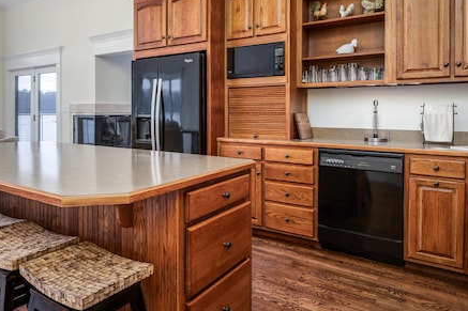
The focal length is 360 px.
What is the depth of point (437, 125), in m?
2.756
